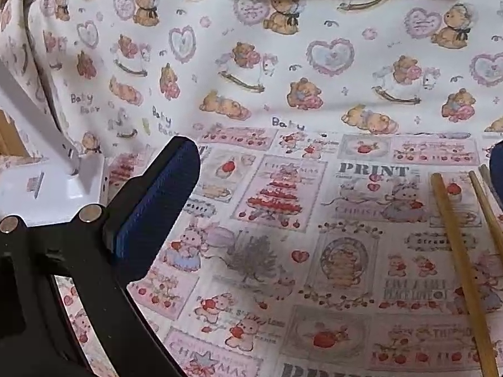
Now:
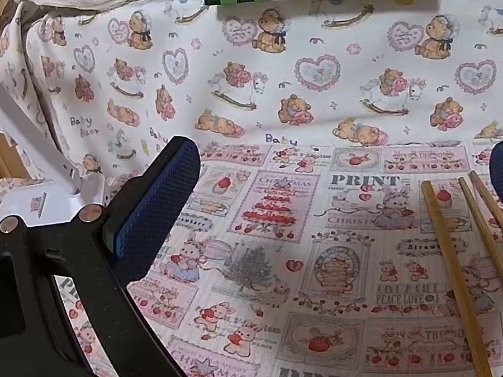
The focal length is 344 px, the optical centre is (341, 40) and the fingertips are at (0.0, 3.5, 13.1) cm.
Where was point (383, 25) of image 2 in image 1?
[401, 11]
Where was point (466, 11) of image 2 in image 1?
[486, 1]
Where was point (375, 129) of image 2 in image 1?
[385, 118]
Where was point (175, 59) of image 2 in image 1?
[182, 37]
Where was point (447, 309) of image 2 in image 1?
[455, 306]
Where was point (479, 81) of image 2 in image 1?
[494, 73]
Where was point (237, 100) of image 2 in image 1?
[244, 81]
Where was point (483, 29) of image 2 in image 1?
[501, 21]
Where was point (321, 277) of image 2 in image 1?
[328, 270]
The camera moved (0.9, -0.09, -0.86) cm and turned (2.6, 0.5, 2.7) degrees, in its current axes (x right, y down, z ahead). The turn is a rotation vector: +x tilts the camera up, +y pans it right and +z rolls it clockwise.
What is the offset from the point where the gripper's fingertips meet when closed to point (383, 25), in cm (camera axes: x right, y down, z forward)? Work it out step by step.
In image 1: (401, 11)
Lens distortion: small
Without the rotation = (401, 11) rotated by (-2.6, -0.5, -2.7) degrees = (397, 24)
Shift in x = 397 - 383 = 14 px
Pixels from centre = 397 - 341 = 56 px
Depth = (focal length * move right - pixels from centre * move ahead) / shift = (344 * 0.9 - 56 * (-0.86)) / 14 = (309.6 - (-48.16)) / 14 = 357.76 / 14 = 25.6 cm
Right of the camera = (x - centre x) * depth / focal length = (383 - 341) * 25.6 / 344 = 3.1 cm
Down from the camera = (y - centre y) * depth / focal length = (25 - 40) * 25.6 / 344 = -1.1 cm
Offset = (right, down, depth) - fingertips = (3.1, -1.1, 25.6) - (0.0, 3.5, 13.1) = (3.1, -4.6, 12.5) cm
If I closed now, would that point be between the fingertips? no
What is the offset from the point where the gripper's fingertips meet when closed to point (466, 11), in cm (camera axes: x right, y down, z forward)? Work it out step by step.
In image 1: (486, 1)
Lens distortion: too large to triangulate
Depth by eye: about 25.6 cm
Right of the camera: about 9.8 cm
Down from the camera: about -2.3 cm
Offset = (right, down, depth) - fingertips = (9.8, -2.3, 25.6) - (0.0, 3.5, 13.1) = (9.8, -5.8, 12.5) cm
If I closed now, would that point be between the fingertips? no
